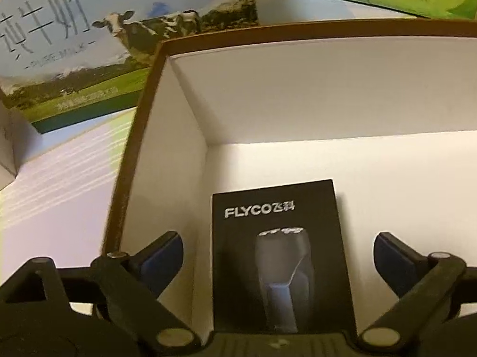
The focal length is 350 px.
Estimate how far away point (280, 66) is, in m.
0.225
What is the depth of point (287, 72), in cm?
22.9
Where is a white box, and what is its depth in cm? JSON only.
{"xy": [430, 123], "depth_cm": 27.2}
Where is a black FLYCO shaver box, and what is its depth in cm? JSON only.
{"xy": [278, 259], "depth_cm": 19.5}
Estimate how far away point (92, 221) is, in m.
0.272
